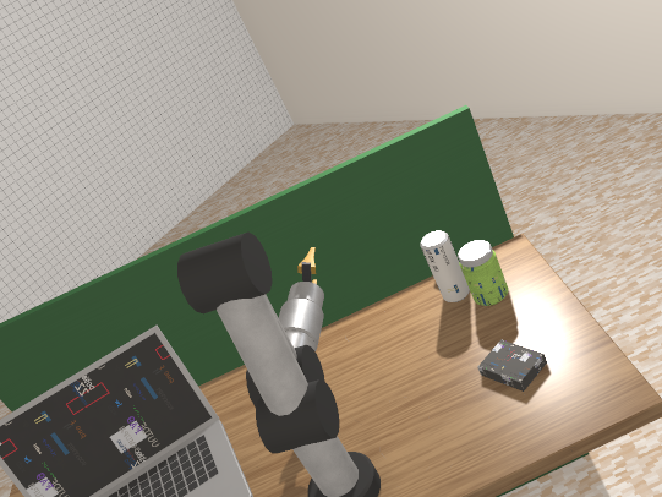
Question: Taking depth into account, what's the distance between the jar at <482, 273> and the laptop at <122, 455>?
[1] 0.48 m [2] 0.70 m [3] 1.51 m [4] 1.03 m
Answer: 2

Question: How far away from the viewer does the jar at <482, 273> sit?
[1] 2.21 m [2] 1.26 m
Answer: 2

Question: distance from camera to the can at <444, 266>?
[1] 2.73 m [2] 1.30 m
Answer: 2

